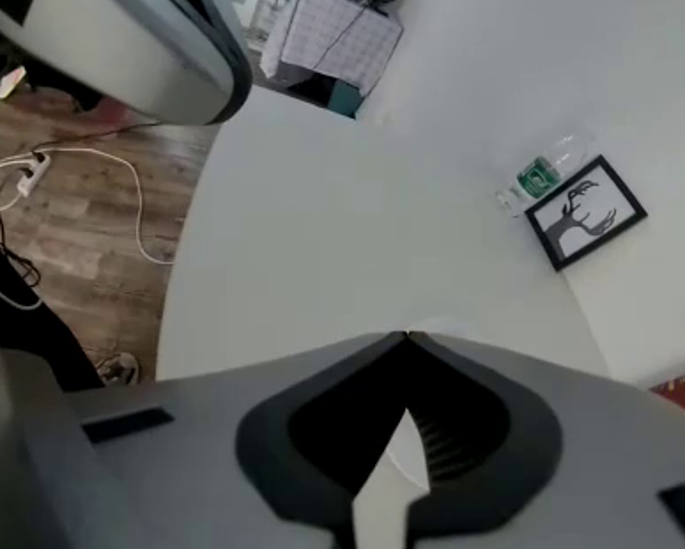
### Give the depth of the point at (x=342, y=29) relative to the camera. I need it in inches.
Around 42.3 in.

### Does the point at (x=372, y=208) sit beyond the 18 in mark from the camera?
no

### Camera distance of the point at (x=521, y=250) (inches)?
15.7 in from the camera.

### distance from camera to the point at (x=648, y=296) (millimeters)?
That's 270 mm.

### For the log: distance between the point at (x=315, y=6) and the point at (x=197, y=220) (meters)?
Roughly 1.491 m in a straight line.

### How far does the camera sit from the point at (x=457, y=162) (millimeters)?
I'd say 461 mm.

